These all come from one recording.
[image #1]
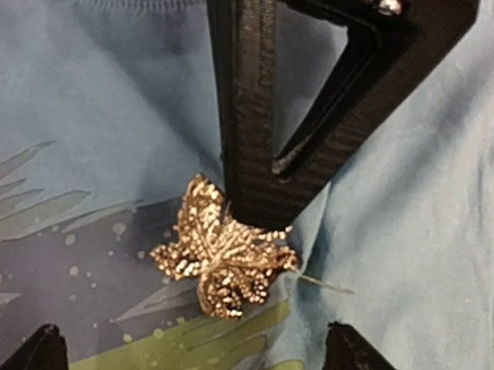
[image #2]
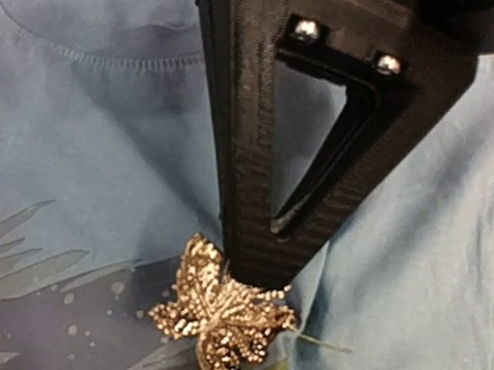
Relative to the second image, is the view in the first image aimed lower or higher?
lower
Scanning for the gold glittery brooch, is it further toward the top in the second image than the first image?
no
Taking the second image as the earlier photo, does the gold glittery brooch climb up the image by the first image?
yes
